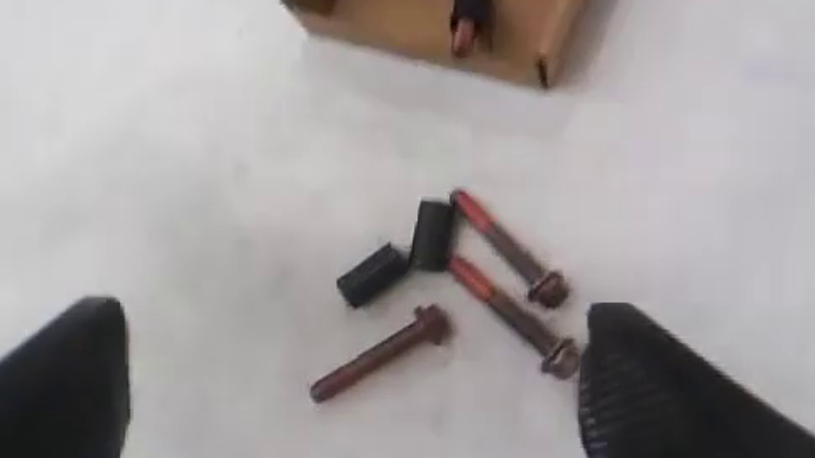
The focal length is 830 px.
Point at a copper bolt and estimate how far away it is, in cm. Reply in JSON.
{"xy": [433, 323], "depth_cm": 37.8}
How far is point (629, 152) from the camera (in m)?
0.395
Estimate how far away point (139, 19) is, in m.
0.538
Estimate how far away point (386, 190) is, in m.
0.429
